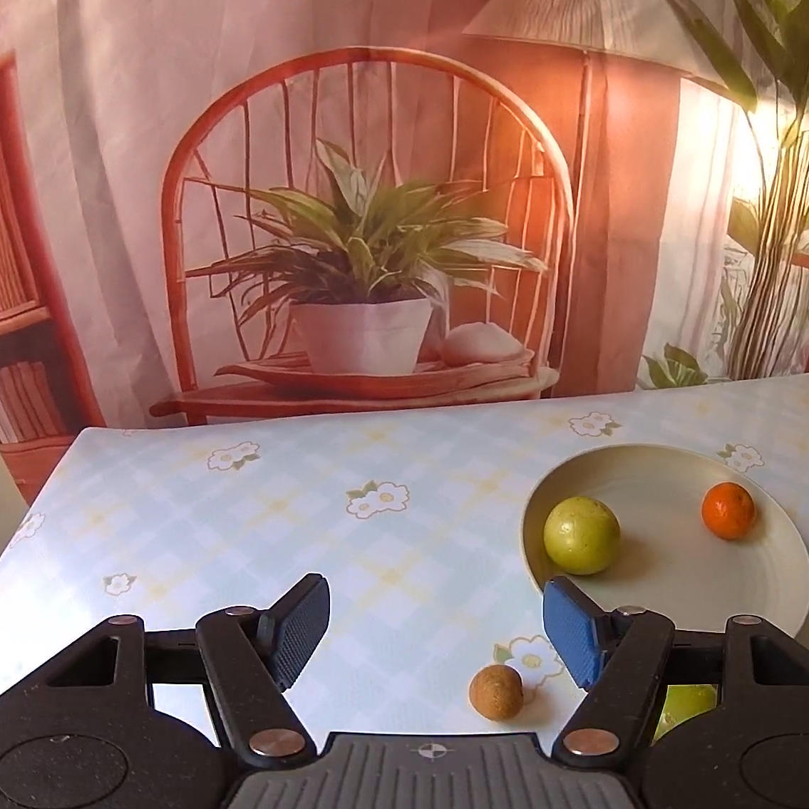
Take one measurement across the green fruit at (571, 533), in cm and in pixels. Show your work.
Real size ≈ 4.6 cm
Edge pixels: (542, 529), (619, 542)
Apparent size = √((619 - 542)² + (542 - 529)²) = 78 px
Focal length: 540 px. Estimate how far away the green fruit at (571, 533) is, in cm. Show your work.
Depth = focal length × real size / apparent size = 540 × 4.6 / 78 = 31.8 cm
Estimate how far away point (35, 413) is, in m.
0.508
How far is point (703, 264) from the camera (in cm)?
53.2
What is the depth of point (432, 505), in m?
0.372
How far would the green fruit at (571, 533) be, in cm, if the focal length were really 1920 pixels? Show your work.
Depth = focal length × real size / apparent size = 1920 × 4.6 / 78 = 113.2 cm
